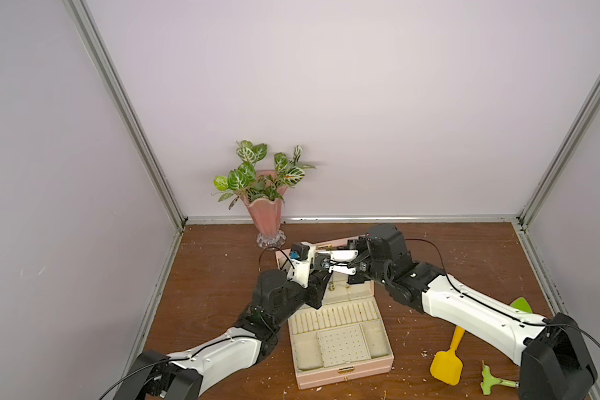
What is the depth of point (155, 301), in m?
1.10
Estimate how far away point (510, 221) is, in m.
1.25
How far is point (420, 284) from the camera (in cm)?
61.7
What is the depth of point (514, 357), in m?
0.50
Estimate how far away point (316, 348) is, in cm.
87.8
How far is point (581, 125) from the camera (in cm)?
96.3
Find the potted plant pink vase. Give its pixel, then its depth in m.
(262, 191), 1.034 m
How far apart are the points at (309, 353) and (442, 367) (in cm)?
32.8
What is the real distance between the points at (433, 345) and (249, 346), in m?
0.53
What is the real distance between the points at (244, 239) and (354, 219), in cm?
38.2
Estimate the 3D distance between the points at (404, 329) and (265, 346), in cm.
44.3
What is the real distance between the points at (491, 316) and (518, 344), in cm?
5.5
